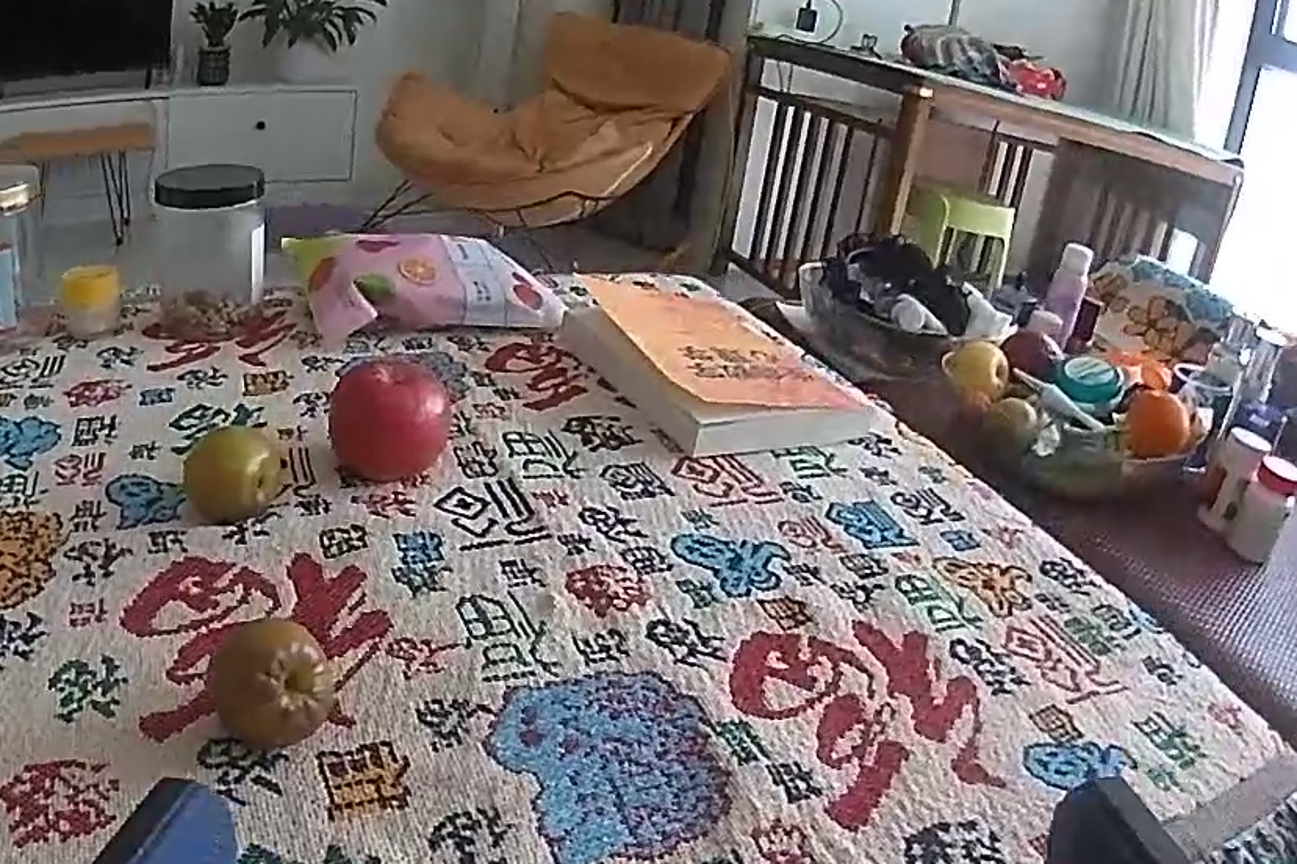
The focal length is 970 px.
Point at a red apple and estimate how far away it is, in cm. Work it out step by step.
Position in the image: (390, 409)
Opposite edges: (389, 359), (389, 481)
Span in pixels = 481 - 359 = 122 px
Actual span ~ 6.7 cm
Distance from the camera = focal length * actual span / span in pixels = 970 * 6.7 / 122 = 53.3 cm
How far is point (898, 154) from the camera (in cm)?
195.9
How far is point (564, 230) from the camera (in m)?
2.718
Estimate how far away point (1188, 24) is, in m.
2.550
